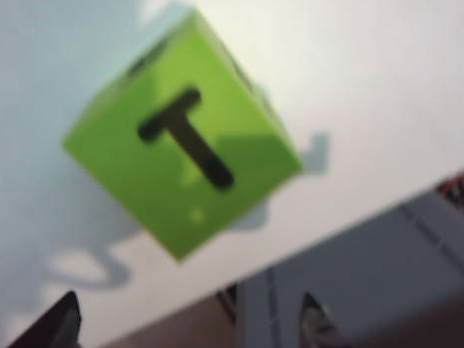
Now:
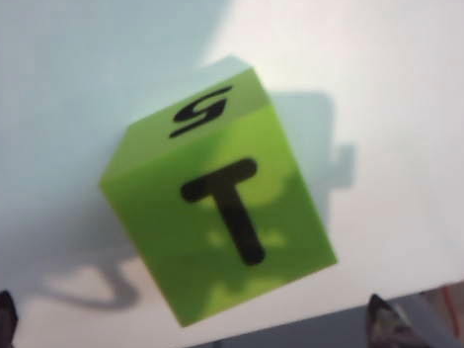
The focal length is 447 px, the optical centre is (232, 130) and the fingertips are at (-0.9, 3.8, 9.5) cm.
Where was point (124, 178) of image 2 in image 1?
[83, 134]
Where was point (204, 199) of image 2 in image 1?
[161, 136]
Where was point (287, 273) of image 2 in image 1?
[259, 188]
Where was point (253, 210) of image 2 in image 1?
[210, 137]
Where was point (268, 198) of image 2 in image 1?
[220, 120]
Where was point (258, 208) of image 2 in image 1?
[214, 133]
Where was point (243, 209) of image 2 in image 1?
[200, 138]
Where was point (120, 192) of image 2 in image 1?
[83, 148]
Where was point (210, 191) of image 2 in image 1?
[164, 126]
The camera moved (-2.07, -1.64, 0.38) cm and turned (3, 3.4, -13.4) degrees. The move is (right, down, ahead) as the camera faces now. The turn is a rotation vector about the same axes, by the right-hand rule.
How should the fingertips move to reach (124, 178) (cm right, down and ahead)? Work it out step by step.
Match in image 1: (83, 134)
Lens distortion: small
Corrected for the turn = (83, 134) rotated by (-3, -3.4, 13.4) degrees = (54, 119)
Disparity in x = 54 - 124 = -70 px
Pixels from centre = 54 - 232 = -178 px
Depth = (focal length * move right - pixels from centre * move ahead) / disparity = (447 * (-2.07) - (-178) * 0.38) / (-70) = (-925.29 - (-67.64)) / (-70) = -857.65 / (-70) = 12.3 cm
Right of the camera = (x - centre x) * depth / focal length = (124 - 232) * 12.3 / 447 = -3.0 cm
Down from the camera = (y - centre y) * depth / focal length = (178 - 130) * 12.3 / 447 = 1.3 cm
From the fingertips = (right, down, depth) - fingertips = (-3.0, 1.3, 12.3) - (-0.9, 3.8, 9.5) = (-2.1, -2.5, 2.8) cm
If I closed now, would that point be between the fingertips? no
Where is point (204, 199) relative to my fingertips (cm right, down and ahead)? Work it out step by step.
Match in image 1: (161, 136)
Lens distortion: small
Corrected for the turn = (161, 136) rotated by (-3, -3.4, 13.4) degrees = (131, 139)
Disparity in x = 131 - 204 = -73 px
Pixels from centre = 131 - 232 = -101 px
Depth = (focal length * move right - pixels from centre * move ahead) / disparity = (447 * (-2.07) - (-101) * 0.38) / (-73) = (-925.29 - (-38.38)) / (-73) = -886.91 / (-73) = 12.1 cm
Right of the camera = (x - centre x) * depth / focal length = (204 - 232) * 12.1 / 447 = -0.8 cm
Down from the camera = (y - centre y) * depth / focal length = (199 - 130) * 12.1 / 447 = 1.9 cm
From the fingertips = (right, down, depth) - fingertips = (-0.8, 1.9, 12.1) - (-0.9, 3.8, 9.5) = (0.1, -1.9, 2.6) cm
If I closed now, would that point be between the fingertips? no
